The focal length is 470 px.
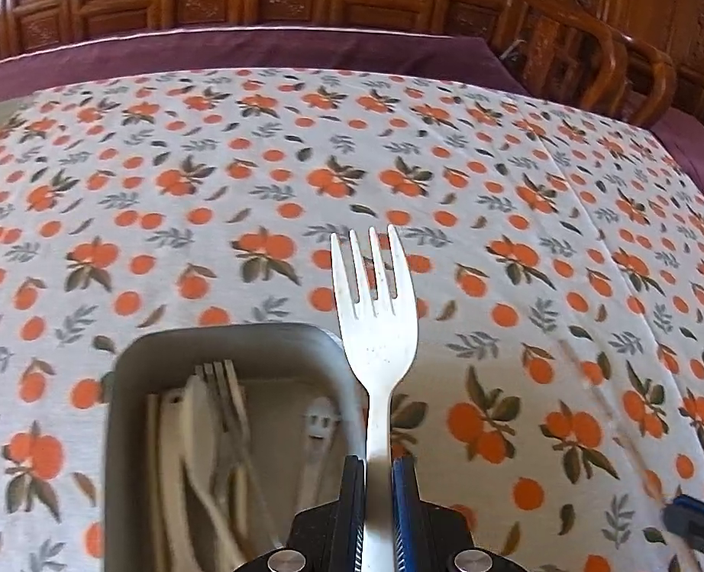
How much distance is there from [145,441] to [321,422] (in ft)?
0.333

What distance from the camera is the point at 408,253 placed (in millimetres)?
363

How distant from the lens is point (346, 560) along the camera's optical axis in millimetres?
76

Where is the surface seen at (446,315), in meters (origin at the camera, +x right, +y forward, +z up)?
(0.066, 0.326, -0.020)

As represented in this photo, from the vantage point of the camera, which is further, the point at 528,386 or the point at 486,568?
the point at 528,386

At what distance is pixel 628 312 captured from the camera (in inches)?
14.00

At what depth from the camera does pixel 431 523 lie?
0.087 meters

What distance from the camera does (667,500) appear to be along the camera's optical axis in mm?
242

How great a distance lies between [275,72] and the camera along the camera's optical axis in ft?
1.890

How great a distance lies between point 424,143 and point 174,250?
0.283 metres

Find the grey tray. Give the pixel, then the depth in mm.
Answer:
(121, 385), 212 mm

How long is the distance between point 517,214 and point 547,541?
295mm

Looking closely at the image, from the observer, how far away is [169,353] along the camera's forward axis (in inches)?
9.24

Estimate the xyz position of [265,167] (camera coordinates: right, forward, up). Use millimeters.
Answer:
(-80, 420, 110)

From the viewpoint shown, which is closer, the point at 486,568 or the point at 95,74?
the point at 486,568

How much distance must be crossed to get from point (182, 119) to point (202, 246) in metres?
0.215

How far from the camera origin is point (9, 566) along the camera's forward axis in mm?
173

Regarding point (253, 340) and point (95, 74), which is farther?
point (95, 74)
